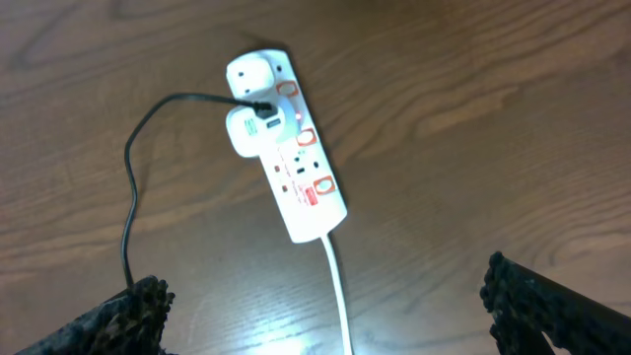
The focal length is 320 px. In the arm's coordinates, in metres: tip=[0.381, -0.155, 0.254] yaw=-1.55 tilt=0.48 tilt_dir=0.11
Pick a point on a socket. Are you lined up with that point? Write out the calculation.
Socket: pixel (295, 162)
Going straight down, the gripper lands at: (323, 220)
Offset right in the picture ~ -0.031 m
Offset up in the picture ~ 0.060 m
Picture right, in the arm's axes = (cos(yaw), sin(yaw)) = (cos(-1.55), sin(-1.55)) = (0.021, -1.000)
Picture up, in the arm's axes = (-sin(yaw), cos(yaw)) = (1.000, 0.021)
Move = offset right * picture right + offset up * picture up = -0.031 * (0.021, -1.000) + 0.060 * (1.000, 0.021) = (0.059, 0.032) m
Target = tip + move = (0.381, -0.155) + (0.059, 0.032) = (0.440, -0.123) m
Length of the move = sqrt(0.059**2 + 0.032**2) = 0.067 m
Lined up (within 0.02 m)? 0.067 >= 0.02, so no
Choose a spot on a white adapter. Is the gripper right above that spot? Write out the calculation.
White adapter: pixel (250, 128)
Going straight down, the gripper lands at: (323, 220)
Offset right in the picture ~ -0.069 m
Offset up in the picture ~ 0.088 m
Picture right, in the arm's axes = (cos(yaw), sin(yaw)) = (cos(-1.55), sin(-1.55)) = (0.021, -1.000)
Picture up, in the arm's axes = (-sin(yaw), cos(yaw)) = (1.000, 0.021)
Move = offset right * picture right + offset up * picture up = -0.069 * (0.021, -1.000) + 0.088 * (1.000, 0.021) = (0.087, 0.071) m
Target = tip + move = (0.381, -0.155) + (0.087, 0.071) = (0.468, -0.084) m
Length of the move = sqrt(0.087**2 + 0.071**2) = 0.112 m
Lined up (within 0.02 m)? 0.112 >= 0.02, so no
